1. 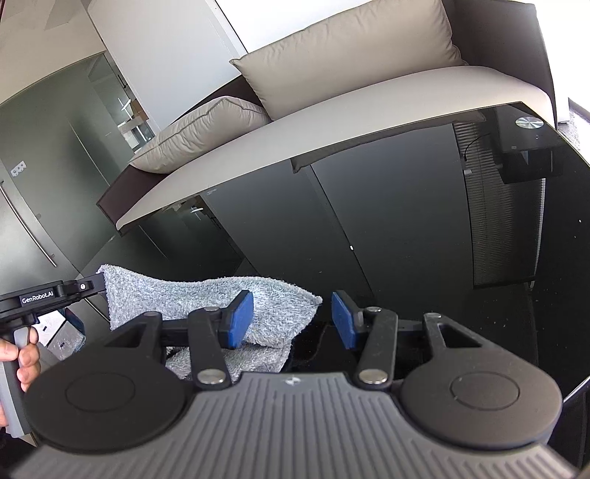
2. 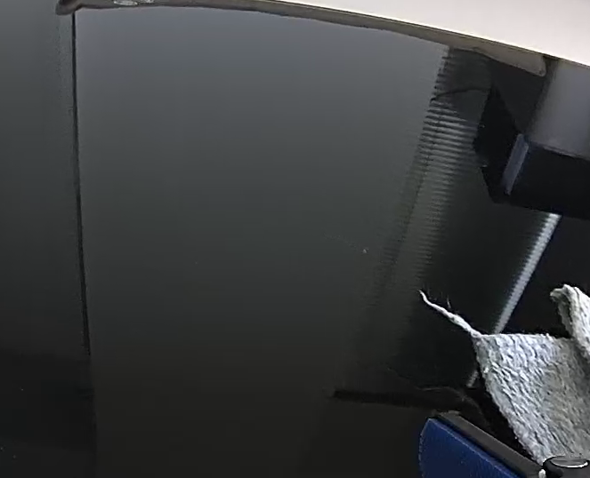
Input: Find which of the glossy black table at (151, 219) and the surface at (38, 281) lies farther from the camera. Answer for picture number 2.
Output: glossy black table at (151, 219)
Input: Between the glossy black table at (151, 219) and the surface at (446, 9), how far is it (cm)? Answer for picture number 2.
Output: 49
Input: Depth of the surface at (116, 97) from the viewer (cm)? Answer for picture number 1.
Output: 275
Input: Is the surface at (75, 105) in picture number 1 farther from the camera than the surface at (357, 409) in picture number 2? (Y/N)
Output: Y
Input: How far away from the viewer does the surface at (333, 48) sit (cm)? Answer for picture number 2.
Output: 41
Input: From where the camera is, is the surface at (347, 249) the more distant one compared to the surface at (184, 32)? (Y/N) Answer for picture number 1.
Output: N
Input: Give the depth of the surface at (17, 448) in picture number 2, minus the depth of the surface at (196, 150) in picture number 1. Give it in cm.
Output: -121
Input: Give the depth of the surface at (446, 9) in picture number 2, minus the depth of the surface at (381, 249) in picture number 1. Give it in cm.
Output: 44
